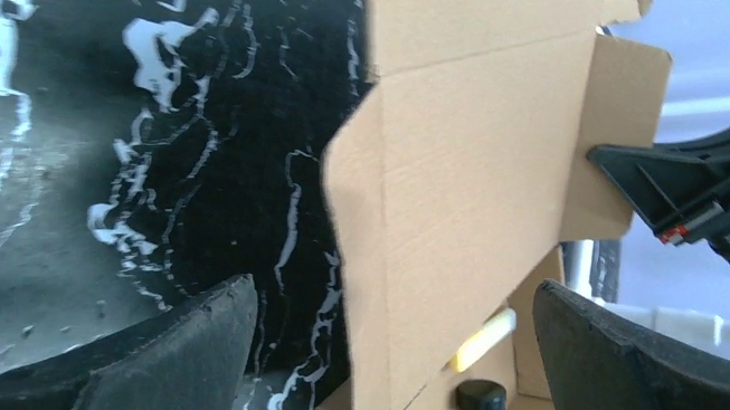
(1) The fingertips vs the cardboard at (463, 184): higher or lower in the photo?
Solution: lower
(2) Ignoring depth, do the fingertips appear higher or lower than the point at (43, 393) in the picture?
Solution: higher
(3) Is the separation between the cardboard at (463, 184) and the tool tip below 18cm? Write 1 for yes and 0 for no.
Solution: 1
